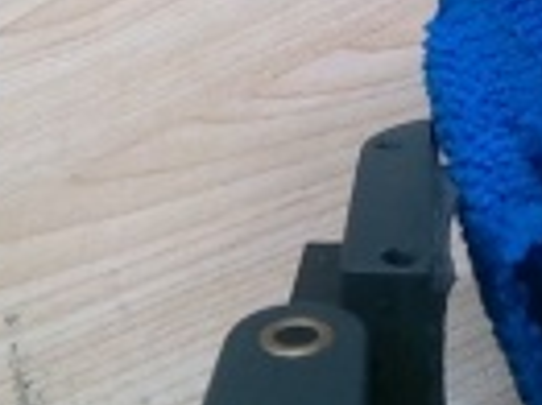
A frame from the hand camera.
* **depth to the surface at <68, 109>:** 0.206 m.
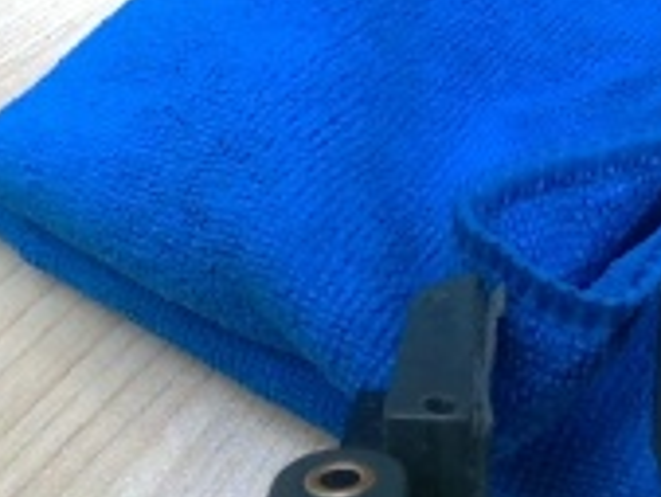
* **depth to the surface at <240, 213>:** 0.144 m.
